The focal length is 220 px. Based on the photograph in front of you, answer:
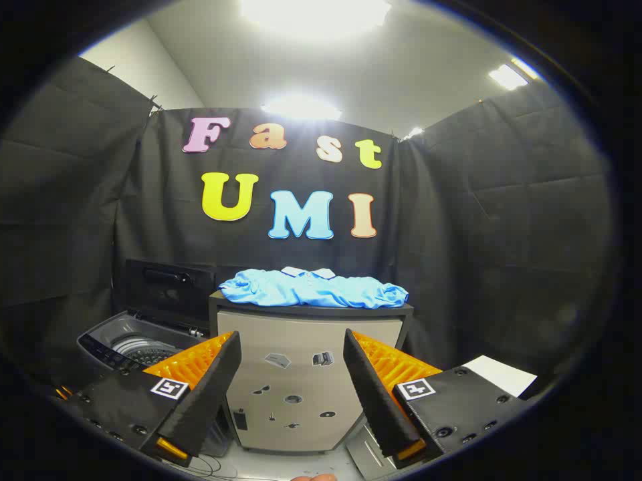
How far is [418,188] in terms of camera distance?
4.013 ft

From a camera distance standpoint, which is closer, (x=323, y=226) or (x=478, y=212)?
(x=478, y=212)

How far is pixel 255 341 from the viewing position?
337 millimetres

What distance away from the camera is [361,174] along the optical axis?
129.0 centimetres

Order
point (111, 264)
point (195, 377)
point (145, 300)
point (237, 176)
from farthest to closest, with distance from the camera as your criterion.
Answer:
1. point (237, 176)
2. point (111, 264)
3. point (145, 300)
4. point (195, 377)

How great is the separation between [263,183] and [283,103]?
1.393 m

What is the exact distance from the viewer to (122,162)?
72.4 cm

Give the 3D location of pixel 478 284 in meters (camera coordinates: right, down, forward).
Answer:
(0.759, 0.223, 0.825)

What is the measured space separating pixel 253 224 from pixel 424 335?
3.827 feet

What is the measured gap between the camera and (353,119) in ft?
6.080

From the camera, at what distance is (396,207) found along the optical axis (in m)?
1.304

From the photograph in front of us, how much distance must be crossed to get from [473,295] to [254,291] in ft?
3.280

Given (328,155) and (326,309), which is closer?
(326,309)

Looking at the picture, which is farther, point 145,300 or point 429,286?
point 429,286

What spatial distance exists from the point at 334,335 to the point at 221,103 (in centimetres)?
267.8

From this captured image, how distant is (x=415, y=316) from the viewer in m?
1.089

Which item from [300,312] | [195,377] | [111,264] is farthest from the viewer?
[111,264]

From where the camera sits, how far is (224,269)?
1055 millimetres

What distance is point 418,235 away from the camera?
1.184 meters

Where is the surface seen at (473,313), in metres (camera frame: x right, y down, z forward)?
(0.749, 0.385, 0.811)

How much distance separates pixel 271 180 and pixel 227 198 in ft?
0.896

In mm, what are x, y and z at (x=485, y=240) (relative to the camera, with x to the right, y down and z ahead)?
(788, -9, 828)

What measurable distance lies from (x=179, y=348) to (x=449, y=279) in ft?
3.957
